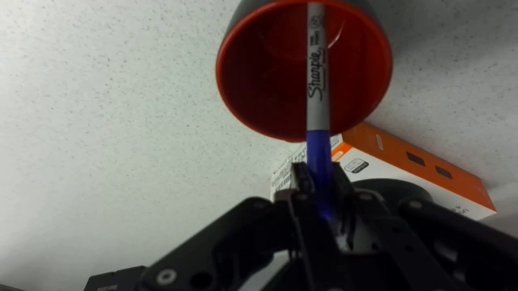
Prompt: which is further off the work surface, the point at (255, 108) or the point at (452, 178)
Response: The point at (255, 108).

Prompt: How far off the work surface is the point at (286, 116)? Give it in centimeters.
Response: About 6.8 centimetres.

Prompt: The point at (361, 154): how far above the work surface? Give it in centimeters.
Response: About 4.3 centimetres.

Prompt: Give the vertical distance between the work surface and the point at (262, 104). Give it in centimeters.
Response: About 6.5 centimetres.

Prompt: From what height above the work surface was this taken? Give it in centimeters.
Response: About 21.2 centimetres.

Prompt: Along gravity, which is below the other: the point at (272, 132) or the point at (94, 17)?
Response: The point at (94, 17).

